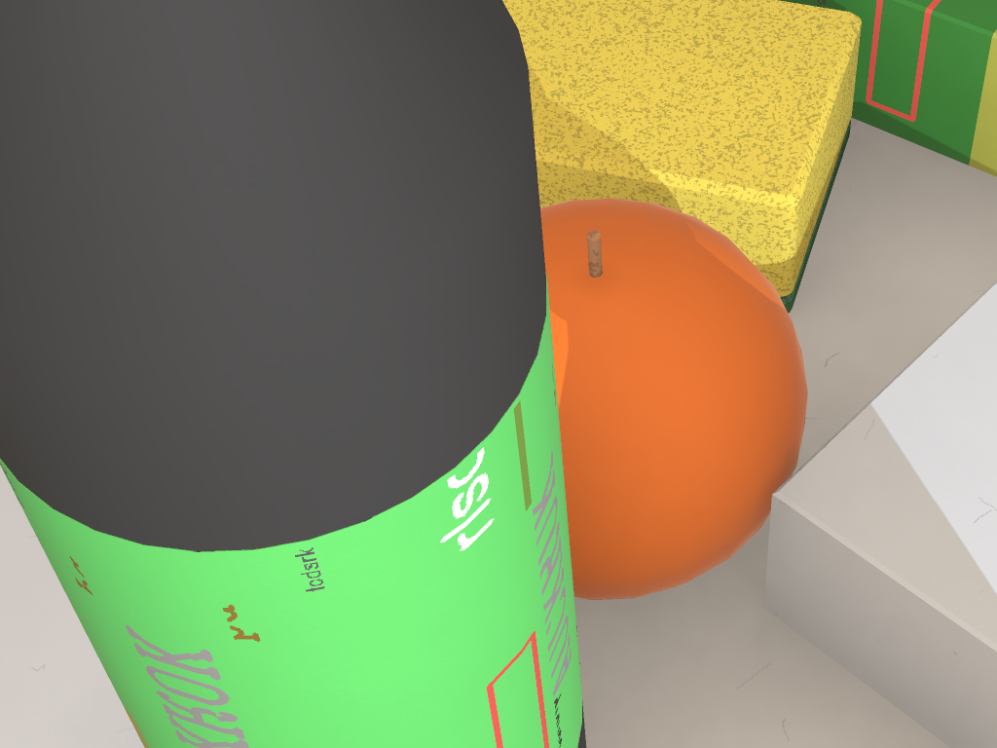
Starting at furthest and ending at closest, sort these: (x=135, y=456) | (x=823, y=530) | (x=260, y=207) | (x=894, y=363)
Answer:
(x=894, y=363) > (x=823, y=530) > (x=135, y=456) > (x=260, y=207)

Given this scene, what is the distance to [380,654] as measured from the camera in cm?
22.8

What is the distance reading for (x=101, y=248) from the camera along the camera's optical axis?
172 mm

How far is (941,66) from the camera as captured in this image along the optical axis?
0.425m

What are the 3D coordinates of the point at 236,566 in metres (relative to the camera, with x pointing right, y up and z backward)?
(-0.031, -0.023, -0.207)

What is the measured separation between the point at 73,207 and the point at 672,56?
0.268 metres

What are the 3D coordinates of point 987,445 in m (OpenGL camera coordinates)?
(0.094, -0.014, -0.336)

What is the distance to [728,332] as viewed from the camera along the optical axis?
325 millimetres

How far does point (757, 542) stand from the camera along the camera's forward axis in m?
0.377

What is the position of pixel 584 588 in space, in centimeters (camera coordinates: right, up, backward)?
(1.7, -4.2, -33.9)

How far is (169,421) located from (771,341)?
0.171 metres

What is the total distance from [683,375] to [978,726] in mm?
88

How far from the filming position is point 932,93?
1.420 feet

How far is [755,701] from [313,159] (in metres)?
0.213

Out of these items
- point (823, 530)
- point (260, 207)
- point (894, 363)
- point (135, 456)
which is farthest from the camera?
point (894, 363)

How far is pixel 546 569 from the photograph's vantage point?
0.825ft

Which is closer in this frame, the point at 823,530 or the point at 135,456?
the point at 135,456

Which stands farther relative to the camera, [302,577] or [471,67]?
[302,577]

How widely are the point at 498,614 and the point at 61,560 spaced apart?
0.059 metres

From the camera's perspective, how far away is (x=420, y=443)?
7.95 inches

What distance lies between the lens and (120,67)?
16.3 centimetres

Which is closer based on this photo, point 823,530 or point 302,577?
point 302,577

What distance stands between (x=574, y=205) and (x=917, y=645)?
107 millimetres
